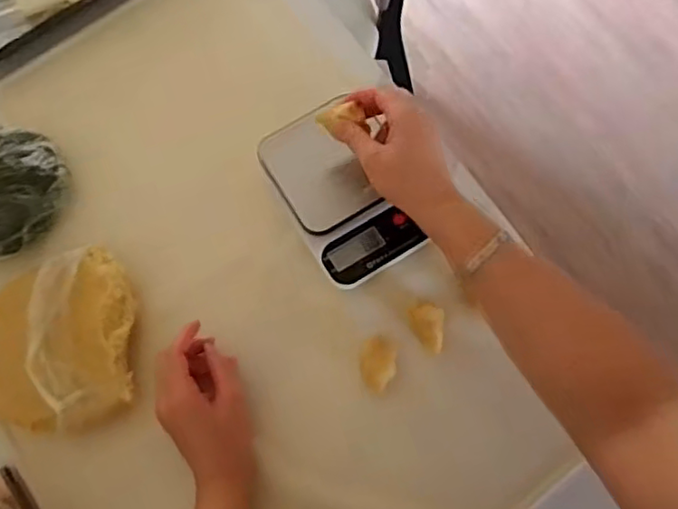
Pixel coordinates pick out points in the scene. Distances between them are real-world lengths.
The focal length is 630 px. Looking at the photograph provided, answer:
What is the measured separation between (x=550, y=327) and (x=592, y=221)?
99.9cm

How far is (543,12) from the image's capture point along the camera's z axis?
1.523m

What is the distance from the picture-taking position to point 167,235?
2.181 feet

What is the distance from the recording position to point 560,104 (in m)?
1.488

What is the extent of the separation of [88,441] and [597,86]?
1365 millimetres

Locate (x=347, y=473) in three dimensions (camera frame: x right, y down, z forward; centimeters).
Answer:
(0.7, 19.7, 56.8)

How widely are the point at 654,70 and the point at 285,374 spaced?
1295 millimetres

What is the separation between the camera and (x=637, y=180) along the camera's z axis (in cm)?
134.4

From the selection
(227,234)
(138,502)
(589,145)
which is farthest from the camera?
(589,145)

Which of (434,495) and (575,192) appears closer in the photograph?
(434,495)

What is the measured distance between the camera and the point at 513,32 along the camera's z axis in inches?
60.45

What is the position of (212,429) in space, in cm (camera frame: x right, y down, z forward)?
(-10.5, 14.5, 52.2)

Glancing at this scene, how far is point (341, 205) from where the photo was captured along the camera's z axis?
0.648m

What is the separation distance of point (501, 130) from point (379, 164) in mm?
993

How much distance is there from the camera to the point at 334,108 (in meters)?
0.558

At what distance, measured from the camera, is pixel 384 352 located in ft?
1.845

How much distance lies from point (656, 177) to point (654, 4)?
586 millimetres

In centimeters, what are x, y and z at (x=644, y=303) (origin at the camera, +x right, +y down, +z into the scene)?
(65.3, 10.6, 133.9)

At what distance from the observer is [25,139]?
2.083 ft

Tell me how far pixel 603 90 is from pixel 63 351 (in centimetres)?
134.2

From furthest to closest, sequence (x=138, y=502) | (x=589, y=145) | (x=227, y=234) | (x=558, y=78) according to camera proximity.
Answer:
1. (x=558, y=78)
2. (x=589, y=145)
3. (x=227, y=234)
4. (x=138, y=502)

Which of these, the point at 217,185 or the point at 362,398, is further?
the point at 217,185

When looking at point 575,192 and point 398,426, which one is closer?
point 398,426
